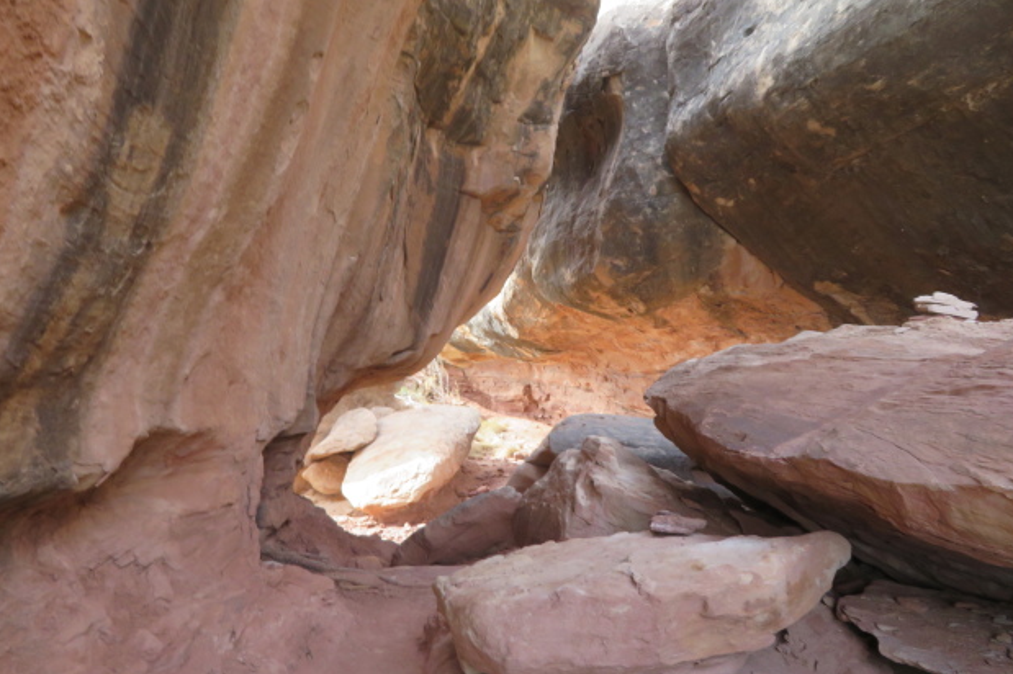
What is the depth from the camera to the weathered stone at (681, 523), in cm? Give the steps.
Edges: (649, 521), (707, 526)
True size across the view ≈ 32.0 cm
Size in the image = √((707 − 649)² + (526 − 521)²) = 58 px
Focal length ≈ 600 px
Distance = focal length × true size / size in the image = 600 × 32.0 / 58 = 331.0 cm
